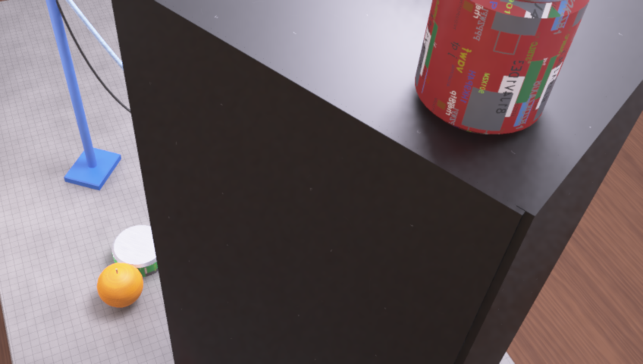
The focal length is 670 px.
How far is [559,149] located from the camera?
382mm

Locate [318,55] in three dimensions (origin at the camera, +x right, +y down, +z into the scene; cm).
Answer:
(-0.2, -8.0, 42.5)

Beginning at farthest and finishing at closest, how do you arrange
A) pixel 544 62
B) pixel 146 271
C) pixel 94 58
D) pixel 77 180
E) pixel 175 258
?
pixel 94 58 → pixel 77 180 → pixel 146 271 → pixel 175 258 → pixel 544 62

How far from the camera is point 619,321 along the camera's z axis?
1834mm

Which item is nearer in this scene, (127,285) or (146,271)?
(127,285)

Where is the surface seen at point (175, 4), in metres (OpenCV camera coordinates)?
(-0.099, -0.120, 0.452)

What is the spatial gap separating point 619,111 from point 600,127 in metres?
0.030

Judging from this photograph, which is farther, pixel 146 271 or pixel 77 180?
pixel 77 180

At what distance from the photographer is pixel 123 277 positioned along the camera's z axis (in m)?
0.983

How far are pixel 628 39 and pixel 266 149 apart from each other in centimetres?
26.3

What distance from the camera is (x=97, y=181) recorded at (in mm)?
1166

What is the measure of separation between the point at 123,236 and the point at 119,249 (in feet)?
0.080

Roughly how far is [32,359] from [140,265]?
198mm

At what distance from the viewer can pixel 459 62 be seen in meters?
0.353

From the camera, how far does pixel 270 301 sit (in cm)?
59.6

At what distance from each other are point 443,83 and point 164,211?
1.160 feet

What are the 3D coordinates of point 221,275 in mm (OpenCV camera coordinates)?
(-95, 89, 633)

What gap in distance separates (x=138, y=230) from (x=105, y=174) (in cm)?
16.5

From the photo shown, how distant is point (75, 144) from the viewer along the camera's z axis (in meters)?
1.244

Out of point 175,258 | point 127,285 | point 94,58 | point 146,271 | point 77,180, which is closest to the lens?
point 175,258

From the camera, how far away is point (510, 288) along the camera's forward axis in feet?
1.482

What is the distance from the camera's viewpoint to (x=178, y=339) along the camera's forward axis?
824mm
